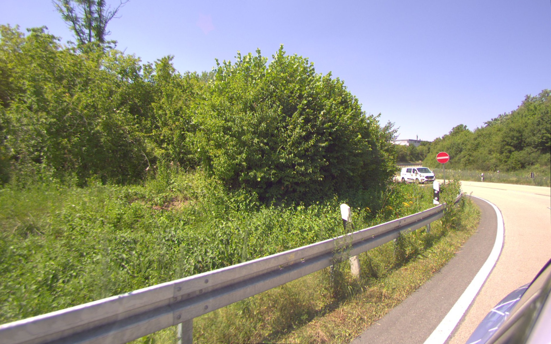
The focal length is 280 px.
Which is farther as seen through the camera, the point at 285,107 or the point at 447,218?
the point at 285,107

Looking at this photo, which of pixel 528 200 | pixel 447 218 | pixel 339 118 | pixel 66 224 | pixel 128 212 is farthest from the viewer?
pixel 528 200

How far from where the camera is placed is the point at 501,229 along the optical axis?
289 inches

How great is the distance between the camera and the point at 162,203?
671 centimetres

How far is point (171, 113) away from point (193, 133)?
659 centimetres

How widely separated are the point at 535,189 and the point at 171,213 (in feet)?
85.2

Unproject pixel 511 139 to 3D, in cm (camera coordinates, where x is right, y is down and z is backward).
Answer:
(4834, -576, -5737)

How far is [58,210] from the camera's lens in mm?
5472

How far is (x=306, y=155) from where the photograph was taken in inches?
338

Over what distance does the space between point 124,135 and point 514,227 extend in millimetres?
11891

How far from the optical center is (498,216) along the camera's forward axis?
31.3 feet

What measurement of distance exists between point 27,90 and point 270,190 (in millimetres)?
7034

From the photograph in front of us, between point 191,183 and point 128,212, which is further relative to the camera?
point 191,183

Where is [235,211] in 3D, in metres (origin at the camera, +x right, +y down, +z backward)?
(-0.87, 0.99, -6.75)

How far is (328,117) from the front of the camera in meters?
9.50

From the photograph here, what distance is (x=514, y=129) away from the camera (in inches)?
2271

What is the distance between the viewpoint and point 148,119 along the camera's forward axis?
11522mm

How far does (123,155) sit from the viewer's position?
9.73 meters

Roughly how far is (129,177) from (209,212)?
4.56m

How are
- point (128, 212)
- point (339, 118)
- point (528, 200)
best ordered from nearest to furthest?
1. point (128, 212)
2. point (339, 118)
3. point (528, 200)

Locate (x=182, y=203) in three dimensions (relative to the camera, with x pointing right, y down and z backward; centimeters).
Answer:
(-223, 85, -708)

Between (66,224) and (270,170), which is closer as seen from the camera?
(66,224)

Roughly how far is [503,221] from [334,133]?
5641 mm
